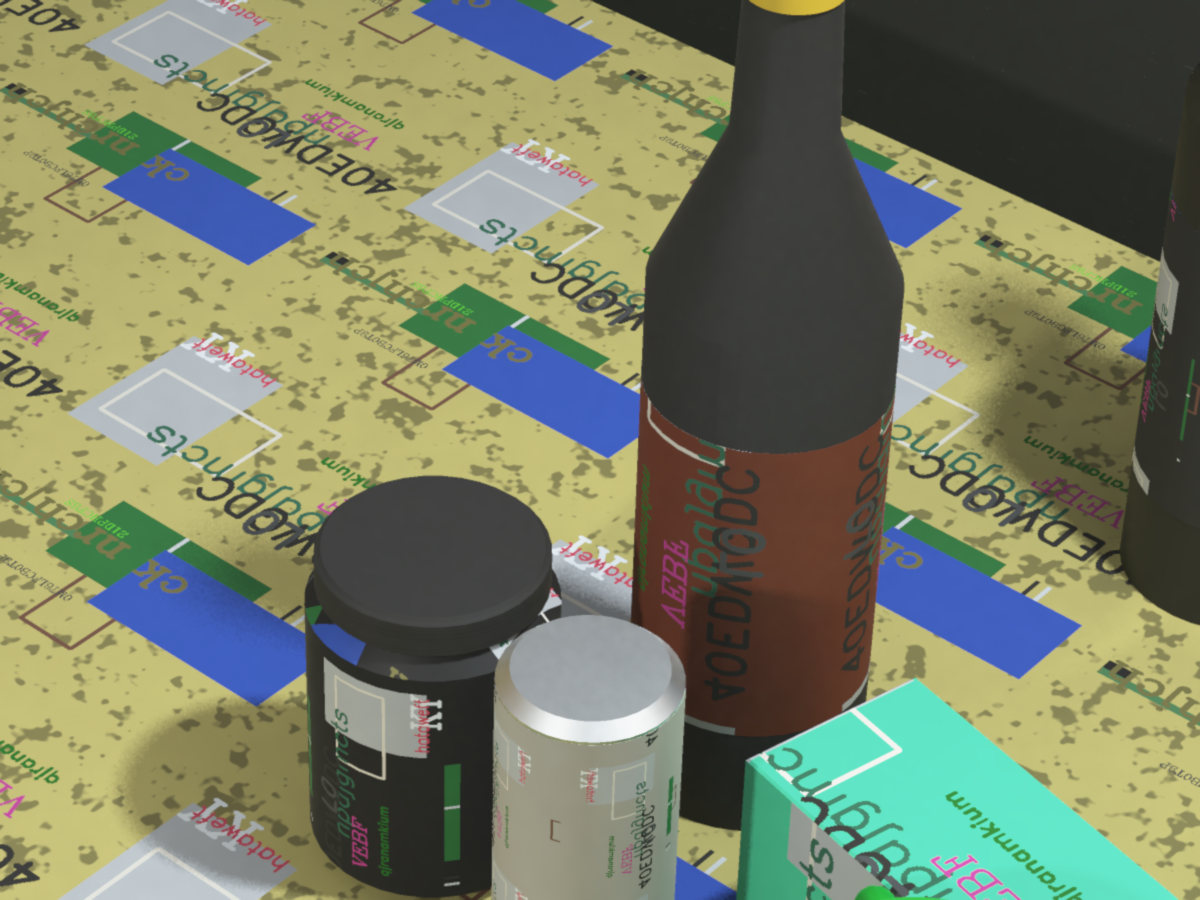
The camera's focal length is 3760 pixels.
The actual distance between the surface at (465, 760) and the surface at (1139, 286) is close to 0.43 meters.
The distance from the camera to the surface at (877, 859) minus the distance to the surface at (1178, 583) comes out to -0.21 meters.
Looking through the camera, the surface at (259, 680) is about 1.23 meters away.
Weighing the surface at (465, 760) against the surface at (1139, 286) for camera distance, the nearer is the surface at (465, 760).
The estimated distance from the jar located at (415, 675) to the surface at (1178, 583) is 0.30 meters.
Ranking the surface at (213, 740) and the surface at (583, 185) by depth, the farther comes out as the surface at (583, 185).
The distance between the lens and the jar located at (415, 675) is 1.09 meters.
